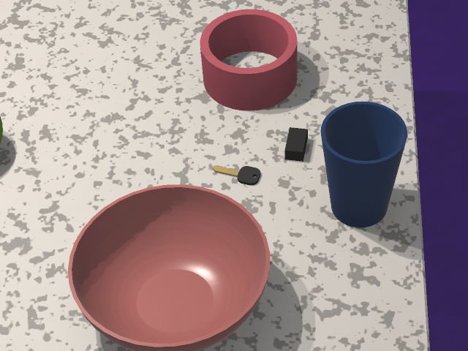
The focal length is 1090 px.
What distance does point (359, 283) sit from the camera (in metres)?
0.896

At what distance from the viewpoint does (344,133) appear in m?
0.918

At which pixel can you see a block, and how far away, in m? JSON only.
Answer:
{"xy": [296, 144], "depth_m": 0.984}

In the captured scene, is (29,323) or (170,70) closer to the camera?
(29,323)

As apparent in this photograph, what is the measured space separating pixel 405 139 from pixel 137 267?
24.5 cm

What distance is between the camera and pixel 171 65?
3.549ft

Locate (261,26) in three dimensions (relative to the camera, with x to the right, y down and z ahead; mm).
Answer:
(27, -146, 1063)

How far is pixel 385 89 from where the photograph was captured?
104.5cm

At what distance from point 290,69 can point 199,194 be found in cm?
18.9

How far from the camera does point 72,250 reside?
2.818 feet

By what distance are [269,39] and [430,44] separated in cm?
132.3

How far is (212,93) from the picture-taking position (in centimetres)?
104.2

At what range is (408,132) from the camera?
1.006 meters

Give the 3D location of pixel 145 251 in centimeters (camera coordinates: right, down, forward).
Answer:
(-7.5, 6.4, 91.2)

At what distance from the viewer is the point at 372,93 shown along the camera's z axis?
1043 millimetres

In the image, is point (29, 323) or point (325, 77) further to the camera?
point (325, 77)

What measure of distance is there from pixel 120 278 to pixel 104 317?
47 mm

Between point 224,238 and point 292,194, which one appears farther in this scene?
point 292,194
